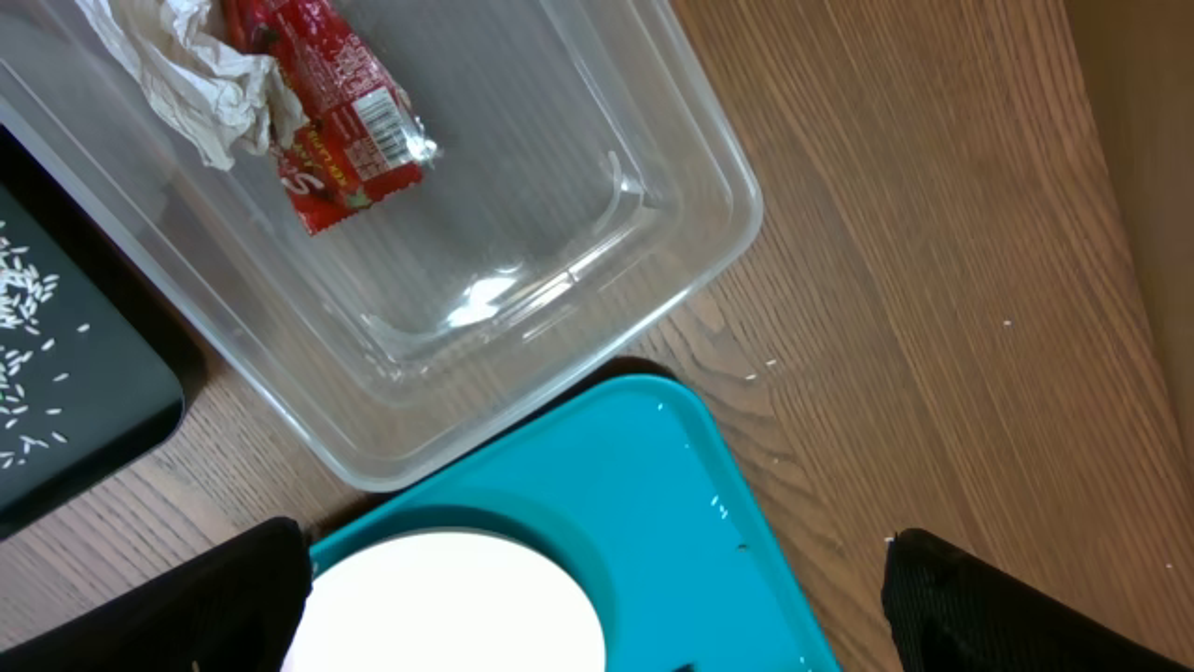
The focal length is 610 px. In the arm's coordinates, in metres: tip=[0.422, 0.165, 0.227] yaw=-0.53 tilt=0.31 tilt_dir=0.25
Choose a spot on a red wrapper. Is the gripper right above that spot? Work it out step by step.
Red wrapper: at (359, 150)
Going straight down, the gripper lands at: (500, 297)
Gap right in the image ~ -0.060 m
Gap up in the image ~ 0.071 m
Image right, in the arm's axes = (cos(yaw), sin(yaw)) = (cos(-0.53), sin(-0.53)) = (0.863, -0.506)
Image up, in the arm's axes = (-sin(yaw), cos(yaw)) = (0.506, 0.863)
Move = gap right * image right + gap up * image up = -0.060 * (0.863, -0.506) + 0.071 * (0.506, 0.863) = (-0.016, 0.092) m
Goal = tip + move = (0.422, 0.165) + (-0.016, 0.092) = (0.406, 0.257) m
Length of the move = sqrt((-0.016)**2 + 0.092**2) = 0.093 m
Lined up (within 0.02 m)? 0.093 >= 0.02, so no
